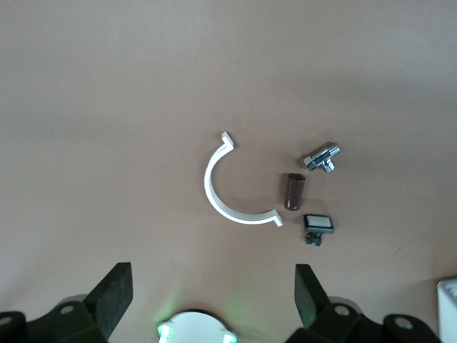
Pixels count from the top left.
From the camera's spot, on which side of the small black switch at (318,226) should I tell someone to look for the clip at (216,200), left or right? left
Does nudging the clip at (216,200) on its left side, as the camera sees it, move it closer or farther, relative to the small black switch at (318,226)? closer
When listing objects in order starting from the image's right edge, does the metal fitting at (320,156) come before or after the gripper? before
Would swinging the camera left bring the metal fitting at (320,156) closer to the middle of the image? no
